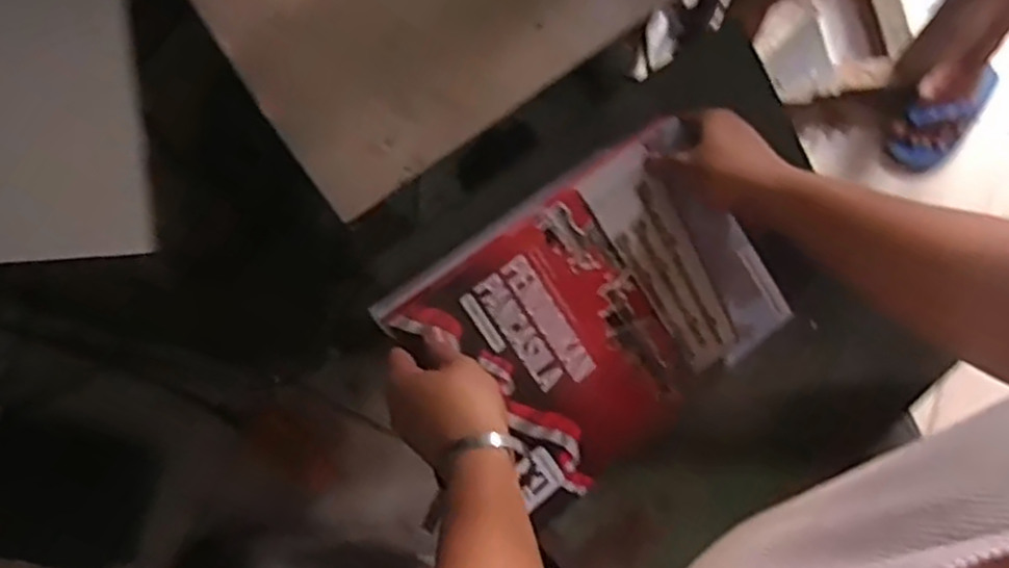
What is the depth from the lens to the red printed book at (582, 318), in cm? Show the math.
Opposite edges: (382, 330), (679, 124)
Actual size parallel to the image plane ≈ 30.4 cm
Apparent size = √((679 − 382)² + (330 − 124)²) = 361 px
Focal length ≈ 770 px
Depth = focal length × actual size ÷ apparent size = 770 × 30.4 ÷ 361 = 64.8 cm
